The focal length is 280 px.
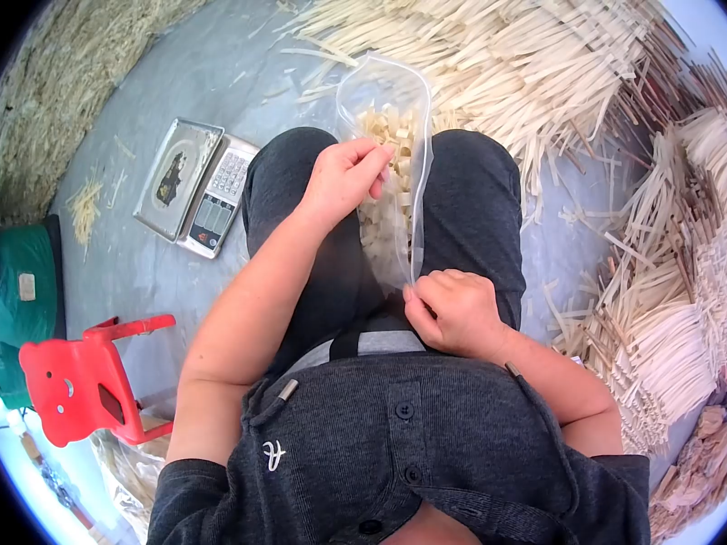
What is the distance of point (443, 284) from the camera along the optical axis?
26.5cm

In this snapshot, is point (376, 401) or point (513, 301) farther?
point (513, 301)

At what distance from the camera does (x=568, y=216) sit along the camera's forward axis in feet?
2.268

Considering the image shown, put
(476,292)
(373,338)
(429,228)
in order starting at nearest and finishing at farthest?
(476,292)
(373,338)
(429,228)

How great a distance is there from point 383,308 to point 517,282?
0.187 m

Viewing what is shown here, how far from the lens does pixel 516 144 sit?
66.0 centimetres

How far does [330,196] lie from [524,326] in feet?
2.388

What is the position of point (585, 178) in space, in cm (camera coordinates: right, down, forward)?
(75.0, -31.9, 68.2)

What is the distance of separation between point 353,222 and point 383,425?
270mm

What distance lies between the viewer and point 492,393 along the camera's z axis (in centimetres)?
17.2

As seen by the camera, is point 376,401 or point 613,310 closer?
point 376,401

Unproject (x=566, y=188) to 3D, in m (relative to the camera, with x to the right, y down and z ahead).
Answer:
(0.645, -0.269, 0.685)

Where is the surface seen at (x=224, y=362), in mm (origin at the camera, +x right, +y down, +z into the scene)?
(-137, 87, 238)

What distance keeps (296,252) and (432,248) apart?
17.2cm

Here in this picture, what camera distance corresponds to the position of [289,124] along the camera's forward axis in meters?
0.725

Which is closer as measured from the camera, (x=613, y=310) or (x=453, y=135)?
(x=453, y=135)

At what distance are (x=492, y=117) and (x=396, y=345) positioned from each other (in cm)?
70.0

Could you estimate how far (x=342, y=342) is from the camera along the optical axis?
30.5 centimetres

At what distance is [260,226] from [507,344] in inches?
12.74

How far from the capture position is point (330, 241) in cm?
36.2

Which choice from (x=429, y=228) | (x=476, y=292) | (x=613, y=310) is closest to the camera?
(x=476, y=292)

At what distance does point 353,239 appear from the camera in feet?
1.225

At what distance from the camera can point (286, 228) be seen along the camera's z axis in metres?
0.268
